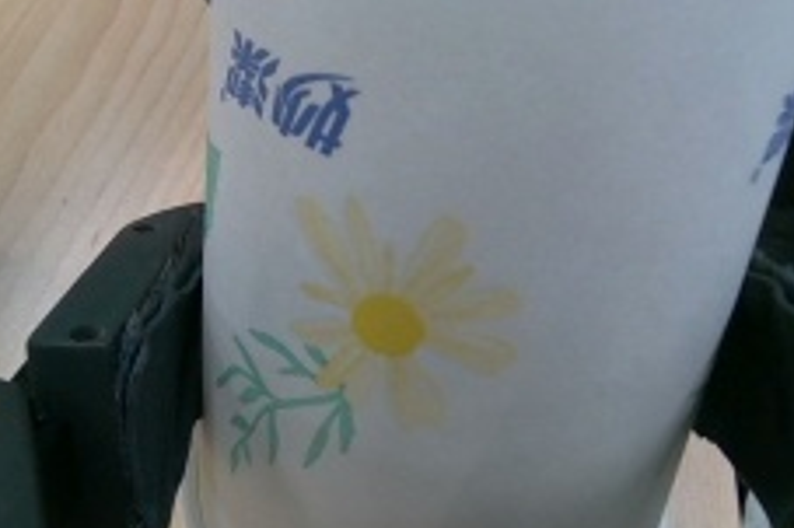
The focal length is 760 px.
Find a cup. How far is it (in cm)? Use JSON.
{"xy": [519, 12], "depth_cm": 5.3}
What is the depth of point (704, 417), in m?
0.092
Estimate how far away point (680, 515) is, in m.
0.223
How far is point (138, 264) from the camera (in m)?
0.085
